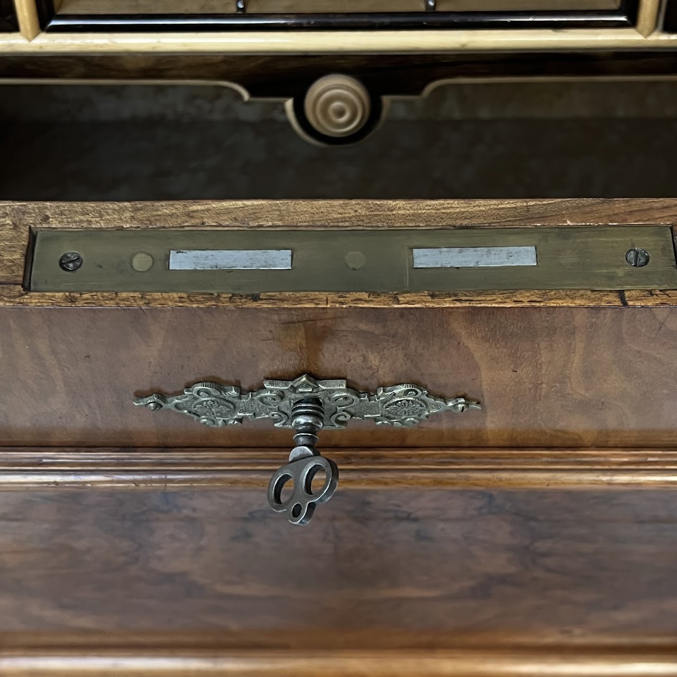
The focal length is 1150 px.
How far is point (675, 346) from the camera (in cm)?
38.0
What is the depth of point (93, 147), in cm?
50.5
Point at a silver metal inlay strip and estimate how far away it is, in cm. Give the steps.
Location: (474, 257)
Edge pixels: (413, 258), (536, 256)
Size in pixels = √((536 - 413)² + (258 - 256)²) = 123 px
Real size ≈ 3.9 cm
Distance from the camera = focal length · real size / size in pixels = 1150 · 3.9 / 123 = 36.5 cm
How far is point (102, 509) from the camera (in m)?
0.476
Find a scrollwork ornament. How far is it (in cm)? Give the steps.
Location: (302, 387)
Edge pixels: (134, 401), (478, 403)
Size in pixels = √((478 - 134)² + (403 - 401)²) = 344 px
Real size ≈ 12.3 cm
Distance from the camera = focal length · real size / size in pixels = 1150 · 12.3 / 344 = 41.1 cm
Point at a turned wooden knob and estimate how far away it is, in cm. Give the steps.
Location: (337, 106)
Edge pixels: (303, 103), (371, 108)
Size in pixels = √((371 - 303)² + (108 - 103)²) = 68 px
Real size ≈ 2.7 cm
Distance from the camera = focal length · real size / size in pixels = 1150 · 2.7 / 68 = 45.7 cm
